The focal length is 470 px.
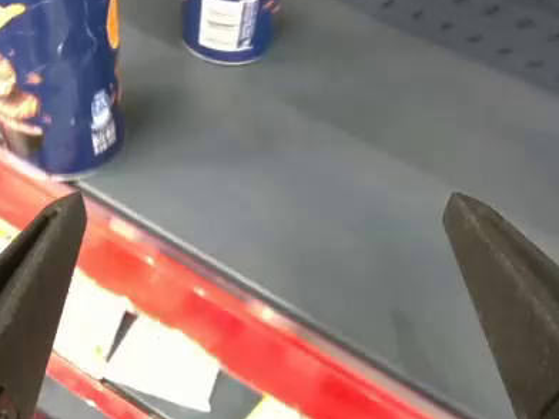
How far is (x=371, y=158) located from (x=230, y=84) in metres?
0.104

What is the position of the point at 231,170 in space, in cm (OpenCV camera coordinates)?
(-2.8, -2.2, 26.6)

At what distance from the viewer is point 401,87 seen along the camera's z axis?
354 mm

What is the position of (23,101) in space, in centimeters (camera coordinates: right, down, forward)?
(-10.9, -4.6, 18.9)

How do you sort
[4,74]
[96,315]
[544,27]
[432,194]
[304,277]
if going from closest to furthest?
1. [4,74]
2. [304,277]
3. [432,194]
4. [544,27]
5. [96,315]

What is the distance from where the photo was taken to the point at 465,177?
31.2 cm

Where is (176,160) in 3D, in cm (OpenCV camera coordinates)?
(-5.9, -2.8, 26.0)

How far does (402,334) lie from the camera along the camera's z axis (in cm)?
22.9

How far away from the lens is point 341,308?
0.228 m

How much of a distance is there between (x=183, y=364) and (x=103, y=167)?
1.339 ft

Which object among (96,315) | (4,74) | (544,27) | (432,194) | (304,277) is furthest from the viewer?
(96,315)

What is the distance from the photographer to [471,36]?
0.399 metres

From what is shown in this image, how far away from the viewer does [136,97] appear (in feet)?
0.953

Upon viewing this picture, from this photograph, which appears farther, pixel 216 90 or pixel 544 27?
pixel 544 27

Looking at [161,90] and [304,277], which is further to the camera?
[161,90]

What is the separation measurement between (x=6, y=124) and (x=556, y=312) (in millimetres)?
221

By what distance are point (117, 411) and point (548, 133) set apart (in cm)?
54.3

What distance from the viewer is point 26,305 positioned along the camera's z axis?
0.276ft

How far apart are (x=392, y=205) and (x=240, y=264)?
0.103 meters

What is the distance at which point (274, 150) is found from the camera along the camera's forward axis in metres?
0.285

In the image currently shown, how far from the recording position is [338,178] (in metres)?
0.283

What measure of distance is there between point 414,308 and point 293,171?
0.328 feet

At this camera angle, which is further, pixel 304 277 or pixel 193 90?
pixel 193 90
